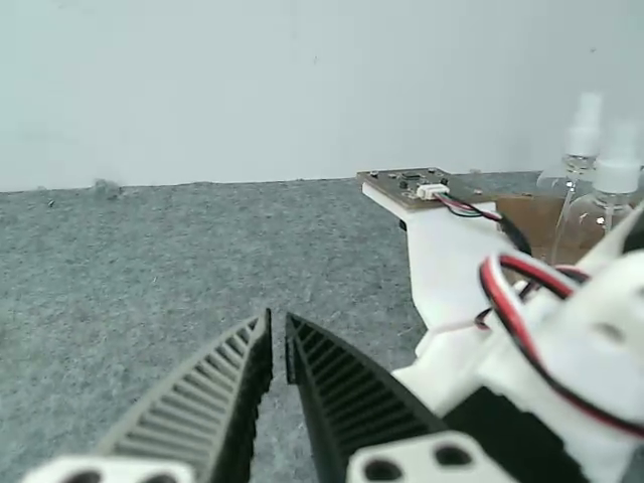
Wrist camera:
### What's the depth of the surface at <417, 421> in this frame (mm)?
That's 85 mm.

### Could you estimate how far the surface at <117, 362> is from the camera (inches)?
12.5 in or so.

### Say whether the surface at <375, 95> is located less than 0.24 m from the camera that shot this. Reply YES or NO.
NO

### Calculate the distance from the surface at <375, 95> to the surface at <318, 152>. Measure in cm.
About 8.6 cm apart.

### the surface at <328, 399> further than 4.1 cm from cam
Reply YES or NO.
YES

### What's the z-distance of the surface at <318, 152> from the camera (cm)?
Looks like 50.2 cm.

